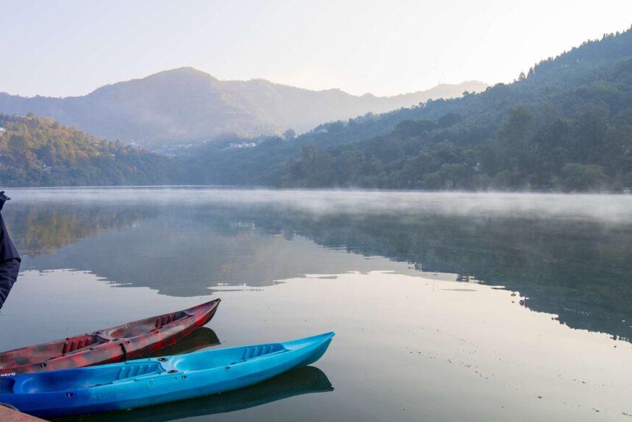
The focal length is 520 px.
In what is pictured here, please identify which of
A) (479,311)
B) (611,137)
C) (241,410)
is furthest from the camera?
(611,137)

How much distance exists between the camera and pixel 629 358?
12.0m

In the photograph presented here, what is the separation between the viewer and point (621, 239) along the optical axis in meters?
33.5

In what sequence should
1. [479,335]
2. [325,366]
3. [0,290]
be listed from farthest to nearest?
1. [479,335]
2. [325,366]
3. [0,290]

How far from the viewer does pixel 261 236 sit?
32.3 meters

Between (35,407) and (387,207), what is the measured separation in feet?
188

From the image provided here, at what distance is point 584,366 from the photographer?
11332mm

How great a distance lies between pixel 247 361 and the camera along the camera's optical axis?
8656 mm

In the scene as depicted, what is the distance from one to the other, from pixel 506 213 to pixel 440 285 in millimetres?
37401

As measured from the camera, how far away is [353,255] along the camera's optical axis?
1015 inches

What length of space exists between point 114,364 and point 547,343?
9.72 m

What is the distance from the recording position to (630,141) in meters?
86.7

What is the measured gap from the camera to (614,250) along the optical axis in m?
28.9

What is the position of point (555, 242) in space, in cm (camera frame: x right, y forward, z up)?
(1321, 3155, -181)

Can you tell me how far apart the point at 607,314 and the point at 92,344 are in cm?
1383

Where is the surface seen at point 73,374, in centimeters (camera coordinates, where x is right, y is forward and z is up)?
(-378, 748, -256)

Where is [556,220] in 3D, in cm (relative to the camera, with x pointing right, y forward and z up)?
(1956, 4660, -85)

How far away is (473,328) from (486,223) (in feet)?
102

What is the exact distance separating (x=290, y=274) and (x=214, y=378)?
11.7 metres

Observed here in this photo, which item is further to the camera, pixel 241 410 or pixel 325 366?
pixel 325 366

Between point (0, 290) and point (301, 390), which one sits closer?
point (0, 290)

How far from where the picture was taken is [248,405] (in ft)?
27.5

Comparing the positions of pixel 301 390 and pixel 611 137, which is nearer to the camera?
pixel 301 390
